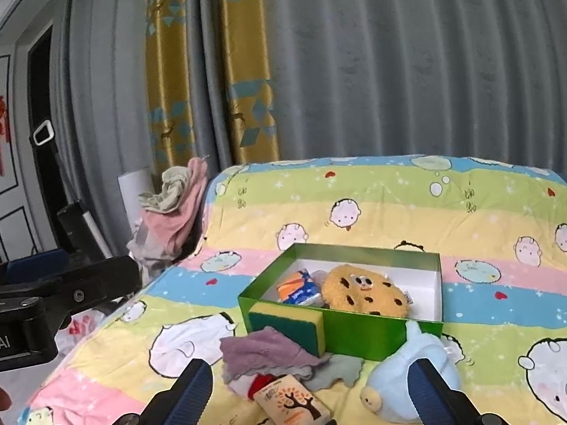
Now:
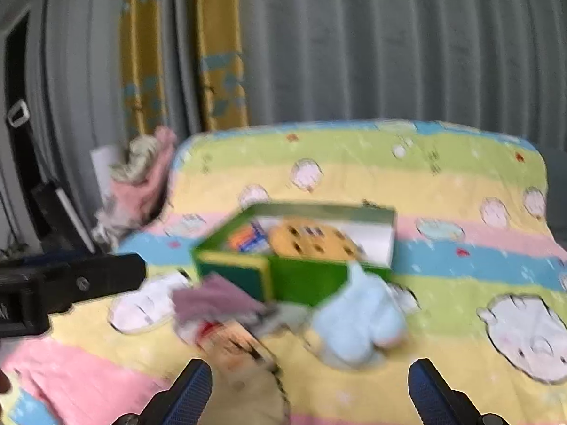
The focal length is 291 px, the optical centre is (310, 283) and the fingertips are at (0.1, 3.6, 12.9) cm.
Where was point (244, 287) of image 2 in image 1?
[296, 339]
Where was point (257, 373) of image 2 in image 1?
out of view
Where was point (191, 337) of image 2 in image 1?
[244, 390]
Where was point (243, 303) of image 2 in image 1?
[295, 356]
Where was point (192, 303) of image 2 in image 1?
[243, 354]
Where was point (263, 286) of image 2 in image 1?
[317, 341]
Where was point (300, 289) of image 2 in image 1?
[352, 342]
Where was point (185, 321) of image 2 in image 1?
[236, 373]
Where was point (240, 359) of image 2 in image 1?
[297, 414]
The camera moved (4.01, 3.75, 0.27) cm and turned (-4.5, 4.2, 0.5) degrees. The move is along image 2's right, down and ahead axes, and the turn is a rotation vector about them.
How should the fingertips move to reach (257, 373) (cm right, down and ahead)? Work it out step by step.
Same point in image 1: out of view, so can't triangulate
Estimated depth ≈ 28.4 cm
Right of the camera ≈ -5.5 cm
Down from the camera ≈ 9.1 cm
Offset = (right, down, depth) - fingertips = (-5.5, 9.1, 28.4) - (0.1, 3.6, 12.9) = (-5.6, 5.5, 15.5) cm
Between the fingers? no
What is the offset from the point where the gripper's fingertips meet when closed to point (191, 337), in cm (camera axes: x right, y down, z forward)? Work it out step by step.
Same point in image 1: (244, 390)
Lens distortion: too large to triangulate
Estimated depth ≈ 32.3 cm
Right of the camera ≈ -14.3 cm
Down from the camera ≈ 6.4 cm
Offset = (right, down, depth) - fingertips = (-14.3, 6.4, 32.3) - (0.1, 3.6, 12.9) = (-14.4, 2.8, 19.4) cm
Between the fingers? no
